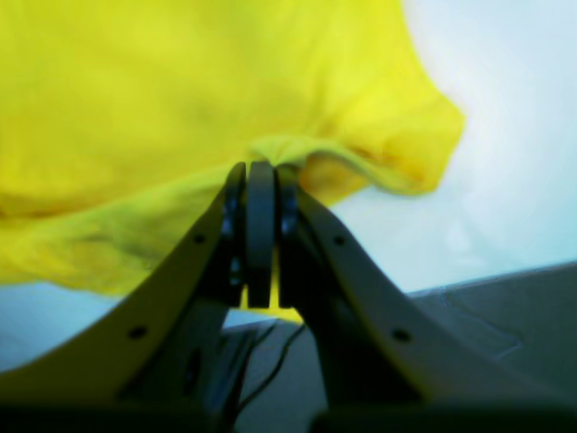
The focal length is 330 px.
Who is nearer to the camera, the surface at <442, 254> or the surface at <255, 230>?
Answer: The surface at <255, 230>.
Who is nearer to the camera, the surface at <436, 255> or the surface at <202, 235>?
Answer: The surface at <202, 235>.
Does the surface at <499, 214> lie beyond 10 inches of the camera?
Answer: No.
distance from camera to the surface at <492, 142>? Report lengths in inches.
Answer: Around 7.0 inches.
In this image, is the surface at <458, 225> over 12 inches away from the camera?
Answer: No.
